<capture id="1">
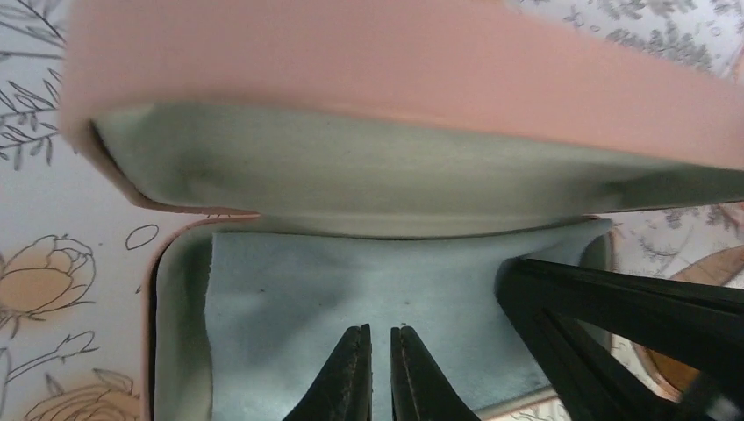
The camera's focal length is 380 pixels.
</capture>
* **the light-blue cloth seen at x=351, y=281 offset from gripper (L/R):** Left: 0.009 metres.
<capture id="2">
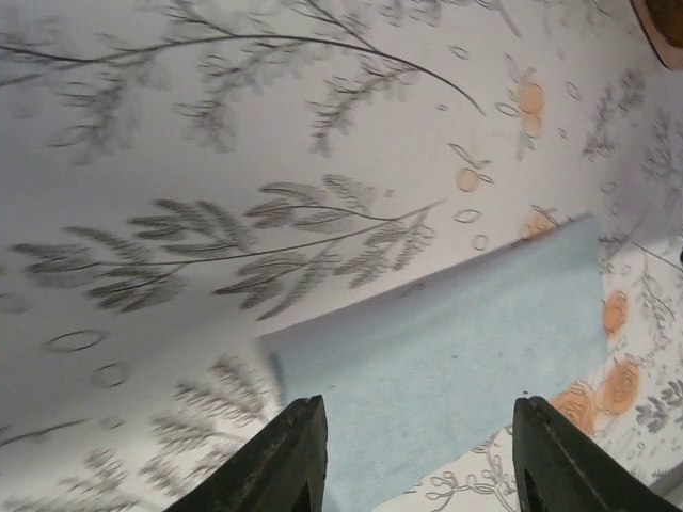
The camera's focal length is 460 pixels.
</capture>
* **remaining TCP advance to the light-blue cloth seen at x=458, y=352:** 0.064 metres.
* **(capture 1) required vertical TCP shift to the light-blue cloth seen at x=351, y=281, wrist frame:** Up: 0.004 metres.
